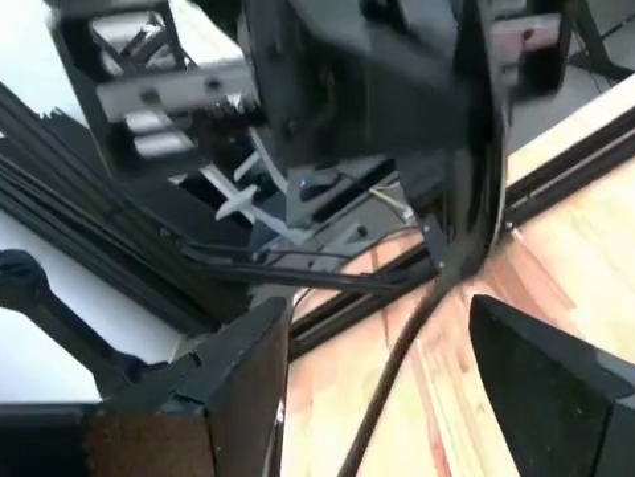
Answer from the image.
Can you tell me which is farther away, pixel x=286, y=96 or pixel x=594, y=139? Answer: pixel x=594, y=139
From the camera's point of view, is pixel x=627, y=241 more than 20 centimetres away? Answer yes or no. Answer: yes
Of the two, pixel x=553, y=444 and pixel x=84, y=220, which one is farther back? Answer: pixel x=84, y=220
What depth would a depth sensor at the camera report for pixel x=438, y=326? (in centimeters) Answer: roughly 55.6 centimetres
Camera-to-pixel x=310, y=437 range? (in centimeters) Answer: roughly 56.5 centimetres
